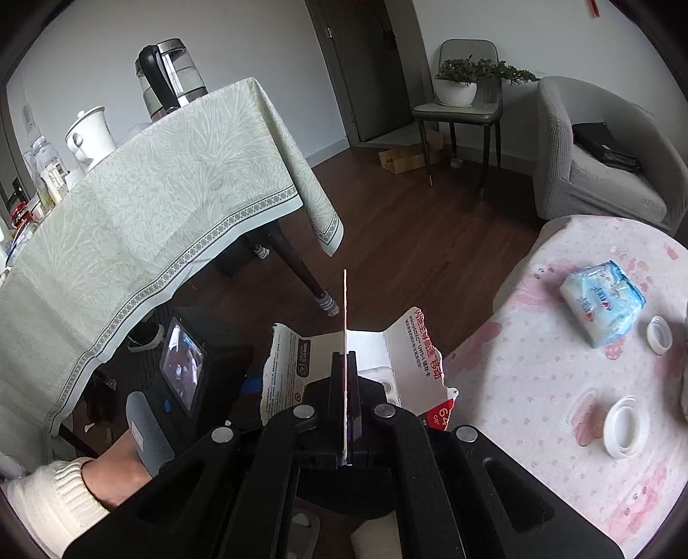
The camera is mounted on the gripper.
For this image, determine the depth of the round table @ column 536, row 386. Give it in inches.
About 4.6 inches.

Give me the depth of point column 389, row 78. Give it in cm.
It's about 187.6 centimeters away.

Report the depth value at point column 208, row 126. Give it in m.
0.340 meters, roughly.

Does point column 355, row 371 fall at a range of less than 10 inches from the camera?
yes

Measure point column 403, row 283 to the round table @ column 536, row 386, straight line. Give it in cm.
Looks like 77.7 centimeters.

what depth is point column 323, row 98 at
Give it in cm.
I'd estimate 169.4 centimeters.

